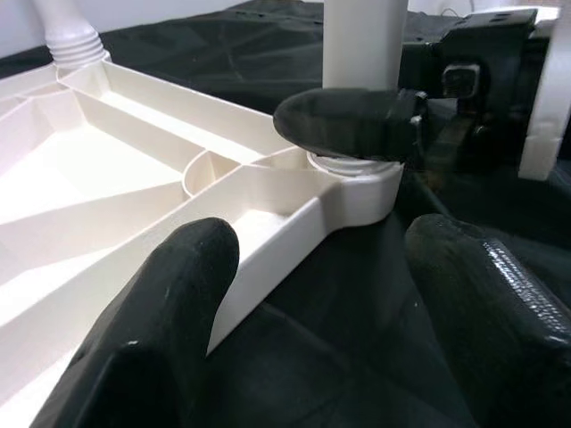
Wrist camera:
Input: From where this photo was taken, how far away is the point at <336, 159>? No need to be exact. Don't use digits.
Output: Six inches
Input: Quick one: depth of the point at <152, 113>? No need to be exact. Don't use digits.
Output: Twelve inches
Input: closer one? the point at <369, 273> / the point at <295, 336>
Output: The point at <295, 336>
